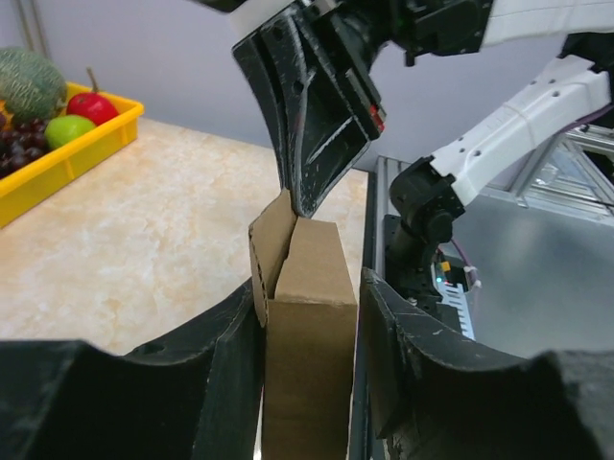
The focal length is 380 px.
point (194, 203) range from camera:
569 mm
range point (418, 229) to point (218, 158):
395 mm
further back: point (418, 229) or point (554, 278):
point (554, 278)
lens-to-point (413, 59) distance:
314 mm
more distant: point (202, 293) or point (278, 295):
point (202, 293)
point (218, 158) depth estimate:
682 mm
